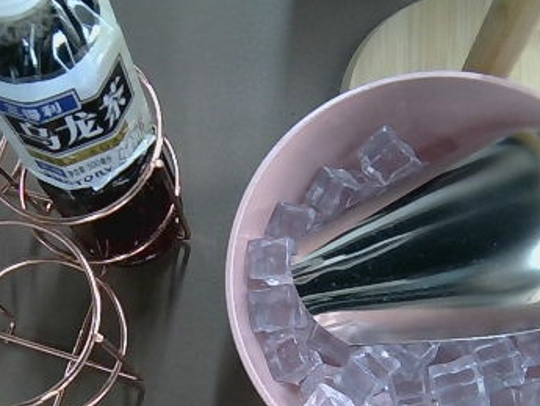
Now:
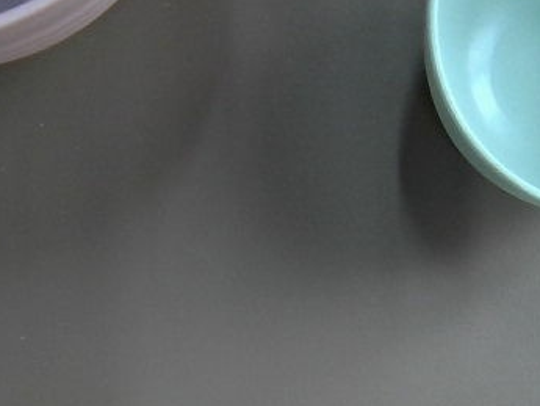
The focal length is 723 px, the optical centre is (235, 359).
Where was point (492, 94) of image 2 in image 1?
out of view
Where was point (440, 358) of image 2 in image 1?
out of view
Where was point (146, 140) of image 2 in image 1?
out of view
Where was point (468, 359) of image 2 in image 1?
out of view
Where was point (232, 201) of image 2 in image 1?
out of view
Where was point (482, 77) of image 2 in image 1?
out of view
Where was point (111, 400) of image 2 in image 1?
out of view
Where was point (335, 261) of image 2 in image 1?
out of view
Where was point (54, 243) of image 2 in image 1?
out of view
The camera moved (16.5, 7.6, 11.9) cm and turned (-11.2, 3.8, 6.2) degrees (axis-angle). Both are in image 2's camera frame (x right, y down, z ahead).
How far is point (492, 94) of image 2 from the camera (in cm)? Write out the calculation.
Match in image 1: out of view, so can't triangulate
Estimated depth ≈ 29.1 cm
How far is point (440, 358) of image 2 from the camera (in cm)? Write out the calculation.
Match in image 1: out of view, so can't triangulate
Estimated depth ≈ 30.0 cm
